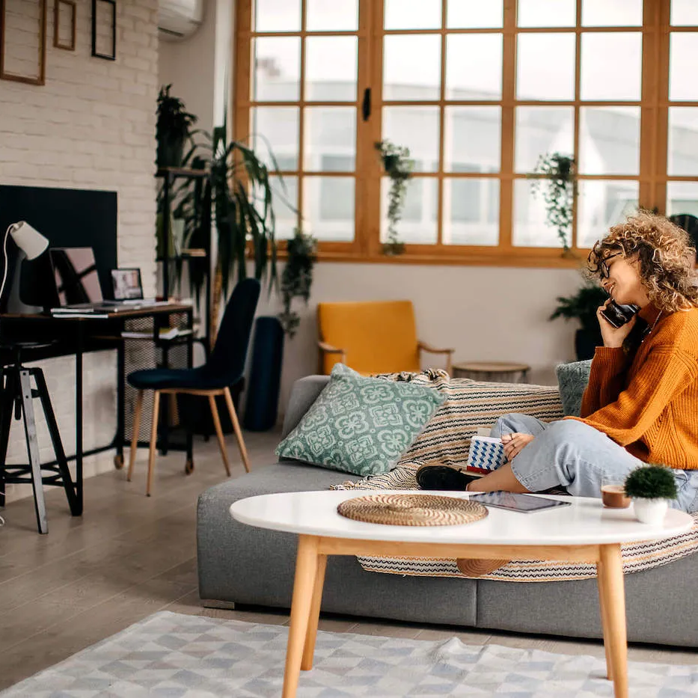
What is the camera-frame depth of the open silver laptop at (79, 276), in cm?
532.8
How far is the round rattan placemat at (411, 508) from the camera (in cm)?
271.3
